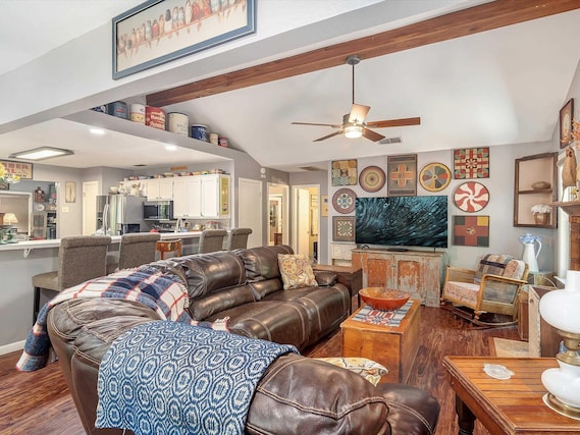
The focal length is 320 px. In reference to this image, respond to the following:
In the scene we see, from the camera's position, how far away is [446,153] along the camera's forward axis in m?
4.96

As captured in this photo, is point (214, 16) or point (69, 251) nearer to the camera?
point (214, 16)

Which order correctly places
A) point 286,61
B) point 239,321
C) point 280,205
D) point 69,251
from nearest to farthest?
point 239,321 → point 69,251 → point 286,61 → point 280,205

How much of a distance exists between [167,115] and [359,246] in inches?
147

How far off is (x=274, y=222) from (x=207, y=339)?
7.50m

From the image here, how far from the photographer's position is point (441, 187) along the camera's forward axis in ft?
16.4

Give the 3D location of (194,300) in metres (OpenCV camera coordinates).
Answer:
(-0.79, 0.68, 2.71)

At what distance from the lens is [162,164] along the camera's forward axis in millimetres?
6483

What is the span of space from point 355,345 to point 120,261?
2.48 metres

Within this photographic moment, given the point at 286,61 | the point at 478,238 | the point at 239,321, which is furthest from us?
the point at 478,238

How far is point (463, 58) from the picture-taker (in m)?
3.42

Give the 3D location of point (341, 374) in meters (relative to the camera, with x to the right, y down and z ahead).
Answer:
(0.12, 0.37, 0.76)

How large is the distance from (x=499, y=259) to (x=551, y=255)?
0.75 m

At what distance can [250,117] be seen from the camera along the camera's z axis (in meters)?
5.20

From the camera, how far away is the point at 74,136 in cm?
430

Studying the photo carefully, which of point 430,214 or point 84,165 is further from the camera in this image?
point 84,165

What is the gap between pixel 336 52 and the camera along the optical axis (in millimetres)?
3293

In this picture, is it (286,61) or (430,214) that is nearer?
(286,61)

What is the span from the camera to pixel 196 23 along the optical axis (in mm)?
1451

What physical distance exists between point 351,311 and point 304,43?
3355 mm

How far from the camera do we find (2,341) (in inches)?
125

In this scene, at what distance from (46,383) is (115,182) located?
5.16 meters

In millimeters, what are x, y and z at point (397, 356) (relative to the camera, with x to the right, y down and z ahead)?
(774, 999, 2304)
